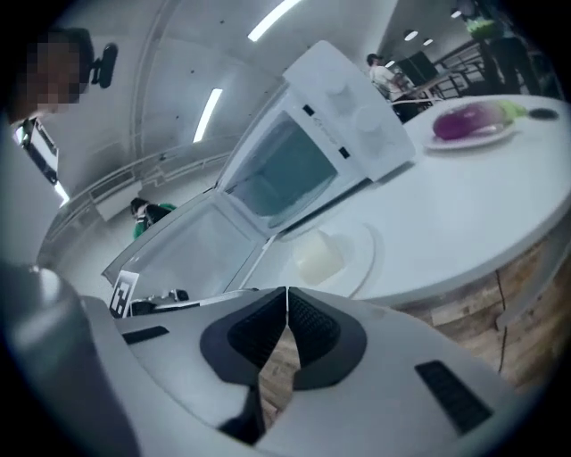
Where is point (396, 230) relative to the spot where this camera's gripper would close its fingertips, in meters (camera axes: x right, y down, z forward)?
(0.132, -0.044, 0.022)

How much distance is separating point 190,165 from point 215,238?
355.5cm

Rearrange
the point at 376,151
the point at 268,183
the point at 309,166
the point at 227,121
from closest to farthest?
the point at 376,151 < the point at 309,166 < the point at 268,183 < the point at 227,121

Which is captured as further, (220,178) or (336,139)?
(220,178)

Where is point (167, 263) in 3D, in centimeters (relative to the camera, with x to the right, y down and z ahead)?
(-24.8, 8.5, 21.8)

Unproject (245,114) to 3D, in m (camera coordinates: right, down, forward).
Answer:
(-1.352, -3.559, 3.626)

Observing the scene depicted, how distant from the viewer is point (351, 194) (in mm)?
278

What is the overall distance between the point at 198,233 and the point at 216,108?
4.083 meters

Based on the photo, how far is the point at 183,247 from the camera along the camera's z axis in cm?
25.5

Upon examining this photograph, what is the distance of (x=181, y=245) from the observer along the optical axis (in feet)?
0.832

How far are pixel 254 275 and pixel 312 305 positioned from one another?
0.943 feet

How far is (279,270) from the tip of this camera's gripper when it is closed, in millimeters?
159

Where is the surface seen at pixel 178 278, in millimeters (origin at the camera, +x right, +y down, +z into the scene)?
(-225, 117, 224)

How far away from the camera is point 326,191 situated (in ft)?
0.916

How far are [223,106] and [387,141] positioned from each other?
4.334 meters

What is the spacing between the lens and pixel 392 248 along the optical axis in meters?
0.118

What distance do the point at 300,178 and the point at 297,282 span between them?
43.7 centimetres

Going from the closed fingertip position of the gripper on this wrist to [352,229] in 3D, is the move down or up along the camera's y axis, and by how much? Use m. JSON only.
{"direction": "up", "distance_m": 0.042}

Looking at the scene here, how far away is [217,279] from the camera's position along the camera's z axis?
0.920 ft

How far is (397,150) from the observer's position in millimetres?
164

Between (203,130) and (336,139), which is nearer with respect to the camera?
(336,139)

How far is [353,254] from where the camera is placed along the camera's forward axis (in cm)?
15.5

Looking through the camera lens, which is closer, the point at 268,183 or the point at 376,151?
the point at 376,151

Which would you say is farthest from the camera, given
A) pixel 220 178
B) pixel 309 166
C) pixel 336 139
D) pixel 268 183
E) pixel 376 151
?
pixel 268 183

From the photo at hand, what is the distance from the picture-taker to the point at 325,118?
19.8 centimetres

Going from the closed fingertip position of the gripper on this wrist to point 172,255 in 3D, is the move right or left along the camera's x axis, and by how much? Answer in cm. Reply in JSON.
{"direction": "left", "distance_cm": 23.6}

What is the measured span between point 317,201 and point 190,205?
0.310m
